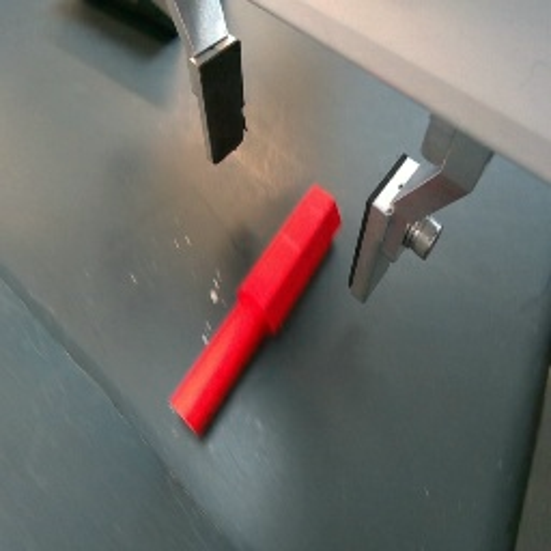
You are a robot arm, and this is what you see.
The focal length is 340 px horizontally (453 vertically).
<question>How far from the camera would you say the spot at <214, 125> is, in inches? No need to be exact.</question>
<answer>6 inches</answer>
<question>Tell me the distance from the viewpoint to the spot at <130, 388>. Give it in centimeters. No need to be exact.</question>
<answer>15 centimeters</answer>
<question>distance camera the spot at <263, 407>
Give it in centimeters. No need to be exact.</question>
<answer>14 centimeters</answer>
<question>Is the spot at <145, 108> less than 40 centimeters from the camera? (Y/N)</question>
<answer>Y</answer>
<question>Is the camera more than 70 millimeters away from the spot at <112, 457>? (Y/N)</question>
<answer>Y</answer>
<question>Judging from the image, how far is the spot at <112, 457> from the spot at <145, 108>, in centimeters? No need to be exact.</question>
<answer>17 centimeters</answer>
